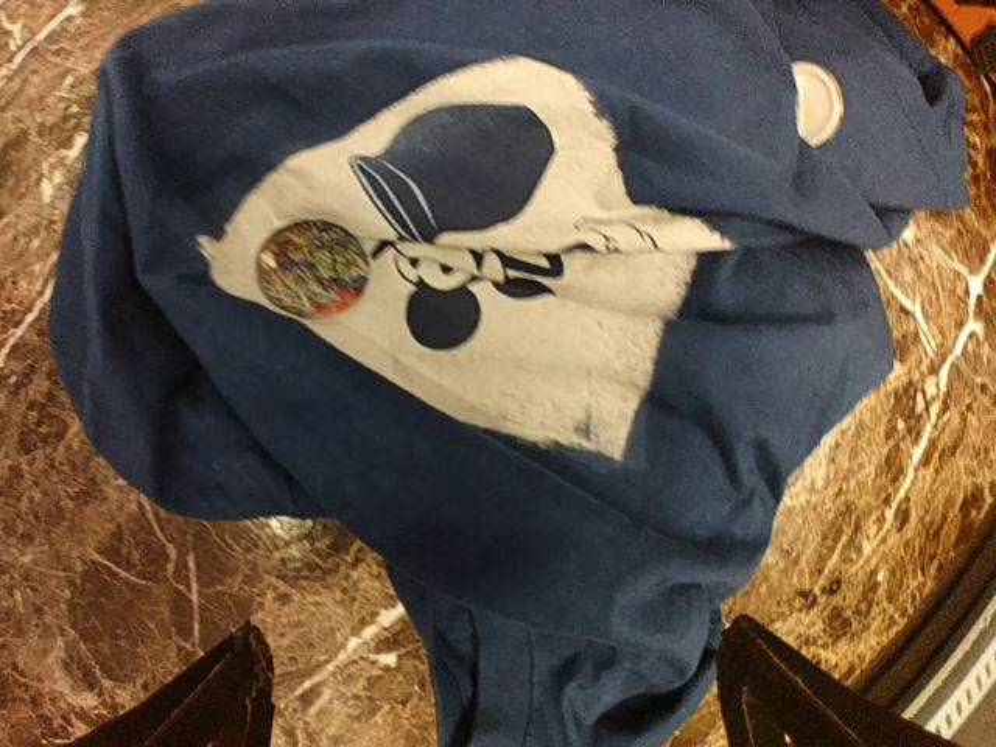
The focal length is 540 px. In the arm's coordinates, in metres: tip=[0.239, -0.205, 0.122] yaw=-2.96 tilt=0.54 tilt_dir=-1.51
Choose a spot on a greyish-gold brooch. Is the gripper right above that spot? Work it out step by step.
Greyish-gold brooch: at (315, 268)
Where the gripper would land: (480, 567)
Offset right in the picture ≈ -0.059 m
Offset up in the picture ≈ 0.106 m
Picture right, in the arm's axes = (cos(yaw), sin(yaw)) = (cos(-2.96), sin(-2.96)) = (-0.984, -0.181)
Picture up, in the arm's axes = (-sin(yaw), cos(yaw)) = (0.181, -0.984)
Move = offset right × picture right + offset up × picture up = -0.059 × (-0.984, -0.181) + 0.106 × (0.181, -0.984) = (0.077, -0.094) m
Target = tip + move = (0.239, -0.205) + (0.077, -0.094) = (0.316, -0.299) m
Length of the move = √(0.077² + (-0.094)²) = 0.122 m
Lined up (within 0.02 m)? 0.122 ≥ 0.02, so no
